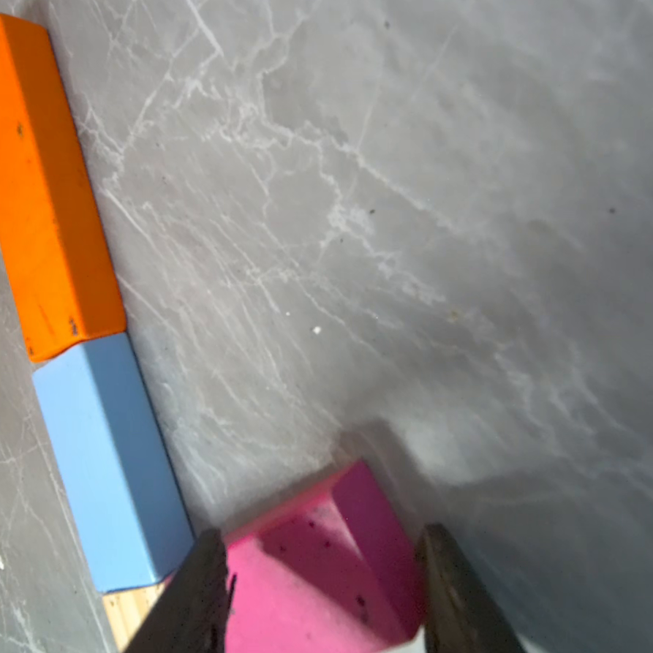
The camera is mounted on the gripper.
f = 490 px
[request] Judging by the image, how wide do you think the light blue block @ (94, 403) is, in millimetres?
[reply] 30 millimetres
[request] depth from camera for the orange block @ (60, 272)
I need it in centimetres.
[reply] 13.1 centimetres
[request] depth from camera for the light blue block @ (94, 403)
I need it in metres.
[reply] 0.127 metres
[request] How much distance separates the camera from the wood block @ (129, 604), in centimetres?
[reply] 12.9 centimetres
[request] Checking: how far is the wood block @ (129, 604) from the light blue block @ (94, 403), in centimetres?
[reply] 5.0 centimetres
